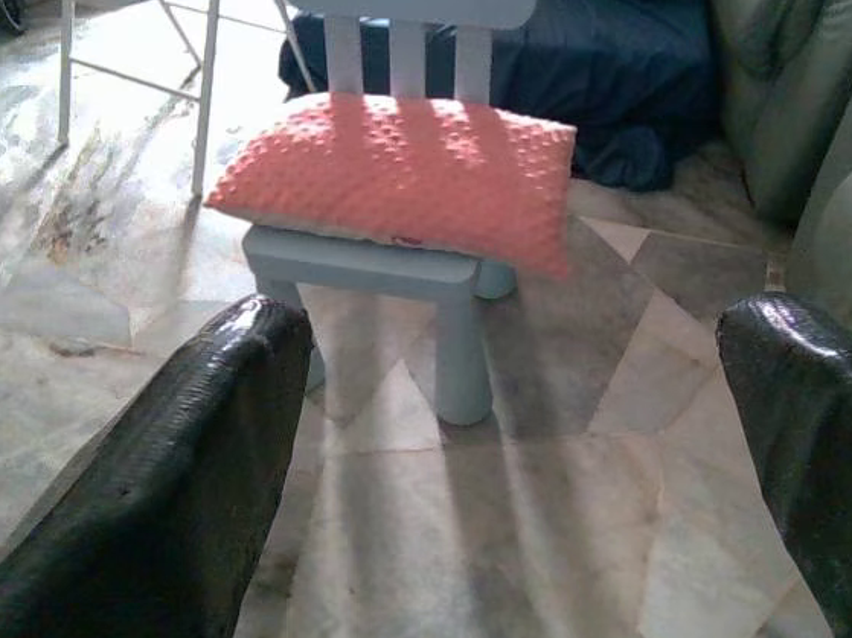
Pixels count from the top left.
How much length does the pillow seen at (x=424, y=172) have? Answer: 381 mm
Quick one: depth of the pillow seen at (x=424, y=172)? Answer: 696 mm
